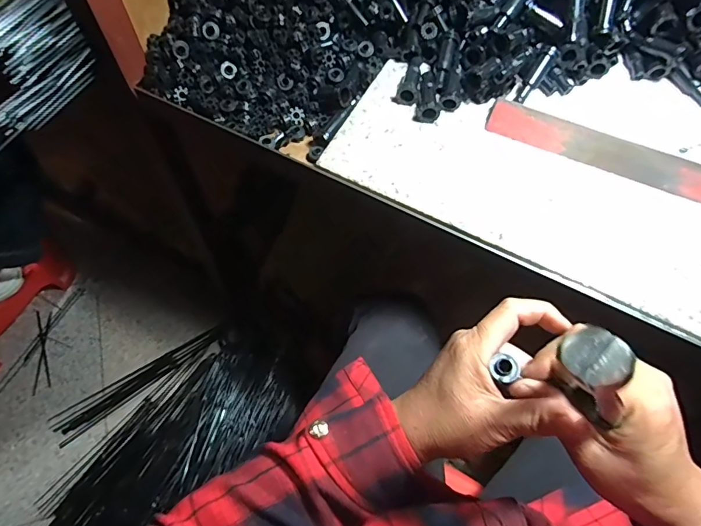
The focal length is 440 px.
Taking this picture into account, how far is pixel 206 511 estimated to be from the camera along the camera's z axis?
0.954 ft

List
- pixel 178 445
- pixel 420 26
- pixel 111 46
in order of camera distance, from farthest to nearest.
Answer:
1. pixel 178 445
2. pixel 420 26
3. pixel 111 46

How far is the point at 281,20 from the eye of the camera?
508mm

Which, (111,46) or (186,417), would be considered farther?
(186,417)

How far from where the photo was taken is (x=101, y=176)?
1.23 metres

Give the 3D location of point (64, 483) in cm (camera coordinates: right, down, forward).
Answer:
(-68.5, 53.0, 102.2)

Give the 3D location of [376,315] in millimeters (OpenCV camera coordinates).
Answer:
(35, 72, 602)

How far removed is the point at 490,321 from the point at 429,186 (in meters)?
0.21

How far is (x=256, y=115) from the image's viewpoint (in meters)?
0.51

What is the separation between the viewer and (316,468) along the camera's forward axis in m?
0.29

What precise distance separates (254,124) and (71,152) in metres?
0.97

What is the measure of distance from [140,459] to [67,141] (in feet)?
2.84

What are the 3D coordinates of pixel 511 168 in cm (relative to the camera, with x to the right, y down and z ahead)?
(17.2, -10.1, 48.1)

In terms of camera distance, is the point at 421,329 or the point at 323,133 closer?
the point at 323,133

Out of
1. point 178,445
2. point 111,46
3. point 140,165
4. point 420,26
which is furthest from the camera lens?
point 140,165

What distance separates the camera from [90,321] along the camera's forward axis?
1.21 meters

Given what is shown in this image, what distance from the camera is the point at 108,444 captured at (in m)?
1.06

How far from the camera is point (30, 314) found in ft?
3.99

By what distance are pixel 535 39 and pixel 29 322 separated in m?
1.38

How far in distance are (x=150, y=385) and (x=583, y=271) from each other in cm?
108.0

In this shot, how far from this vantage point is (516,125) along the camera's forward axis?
492mm

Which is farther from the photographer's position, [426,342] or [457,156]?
[426,342]

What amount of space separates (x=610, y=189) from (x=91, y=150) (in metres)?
1.25
